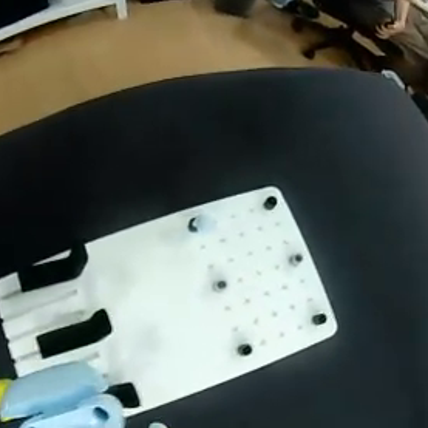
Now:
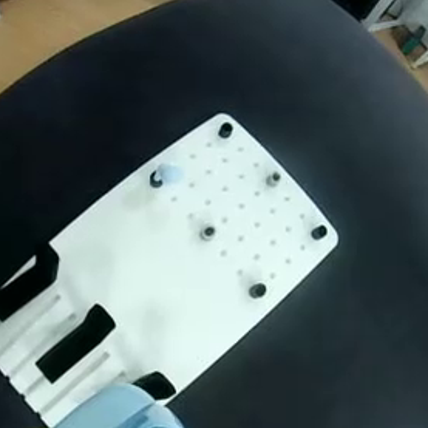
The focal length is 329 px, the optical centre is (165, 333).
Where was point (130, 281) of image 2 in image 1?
[140, 302]
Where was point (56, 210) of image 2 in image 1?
[102, 219]
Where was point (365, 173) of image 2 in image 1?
[384, 281]
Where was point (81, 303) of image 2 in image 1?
[92, 304]
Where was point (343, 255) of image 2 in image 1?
[336, 346]
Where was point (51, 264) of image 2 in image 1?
[80, 262]
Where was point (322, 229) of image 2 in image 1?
[322, 317]
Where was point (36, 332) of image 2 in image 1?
[46, 313]
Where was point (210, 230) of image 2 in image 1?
[223, 284]
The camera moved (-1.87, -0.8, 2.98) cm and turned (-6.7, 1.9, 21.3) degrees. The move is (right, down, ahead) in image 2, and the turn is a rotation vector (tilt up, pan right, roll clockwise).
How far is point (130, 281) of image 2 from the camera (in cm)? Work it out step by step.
Match in image 1: (140, 302)
Lens distortion: small
Without the rotation = (140, 302) rotated by (6.7, -1.9, -21.3) degrees = (112, 277)
Shift in x = 112 - 130 = -18 px
Pixels from centre = 112 - 165 = -53 px
Depth = (focal length * move right - pixels from centre * move ahead) / shift = (329 * (-1.87) - (-53) * 2.98) / (-18) = (-615.23 - (-157.94)) / (-18) = -457.29 / (-18) = 25.4 cm
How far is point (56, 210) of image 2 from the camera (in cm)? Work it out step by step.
Match in image 1: (102, 219)
Lens distortion: too large to triangulate
Depth by eye ≈ 25.1 cm
